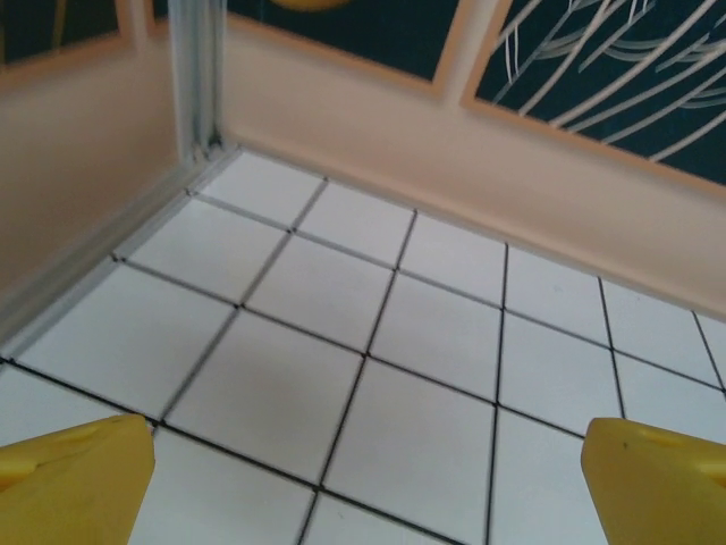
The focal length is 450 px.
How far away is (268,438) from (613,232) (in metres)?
0.40

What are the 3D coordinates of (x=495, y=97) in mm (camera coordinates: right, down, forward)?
(127, -168, 421)

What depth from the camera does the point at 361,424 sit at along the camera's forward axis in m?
0.29

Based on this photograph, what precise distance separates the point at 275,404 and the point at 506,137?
0.33 metres

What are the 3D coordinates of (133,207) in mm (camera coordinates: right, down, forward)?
(-197, -59, 385)

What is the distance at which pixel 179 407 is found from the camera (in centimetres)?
26.9

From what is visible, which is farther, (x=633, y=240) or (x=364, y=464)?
(x=633, y=240)

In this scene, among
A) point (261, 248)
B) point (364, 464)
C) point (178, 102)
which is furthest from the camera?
point (178, 102)

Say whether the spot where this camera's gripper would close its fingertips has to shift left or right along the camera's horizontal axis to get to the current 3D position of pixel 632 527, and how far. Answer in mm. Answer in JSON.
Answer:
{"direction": "right", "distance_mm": 46}

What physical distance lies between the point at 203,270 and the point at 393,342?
0.16m

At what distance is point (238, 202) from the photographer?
418mm

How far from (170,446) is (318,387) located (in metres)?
0.10

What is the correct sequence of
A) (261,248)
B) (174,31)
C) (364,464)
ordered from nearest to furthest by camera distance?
(364,464), (261,248), (174,31)

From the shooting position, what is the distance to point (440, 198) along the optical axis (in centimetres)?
49.3

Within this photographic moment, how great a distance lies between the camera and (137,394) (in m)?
0.27

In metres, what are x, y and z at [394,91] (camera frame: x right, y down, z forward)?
(0.033, -0.182, 0.442)

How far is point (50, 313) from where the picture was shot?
0.29 metres

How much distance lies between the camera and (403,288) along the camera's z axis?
384mm

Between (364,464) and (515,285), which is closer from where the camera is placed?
(364,464)

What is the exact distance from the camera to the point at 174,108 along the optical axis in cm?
45.1

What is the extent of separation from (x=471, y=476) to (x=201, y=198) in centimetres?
32.1

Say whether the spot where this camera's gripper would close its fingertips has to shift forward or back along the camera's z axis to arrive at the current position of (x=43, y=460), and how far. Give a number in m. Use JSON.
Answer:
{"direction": "back", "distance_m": 0.023}

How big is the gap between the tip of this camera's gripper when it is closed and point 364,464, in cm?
19.2

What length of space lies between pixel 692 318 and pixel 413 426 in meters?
0.34

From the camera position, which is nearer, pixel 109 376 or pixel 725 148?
pixel 109 376

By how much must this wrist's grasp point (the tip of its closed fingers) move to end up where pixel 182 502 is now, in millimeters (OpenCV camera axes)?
(-95, 85, 139)

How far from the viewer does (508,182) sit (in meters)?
0.46
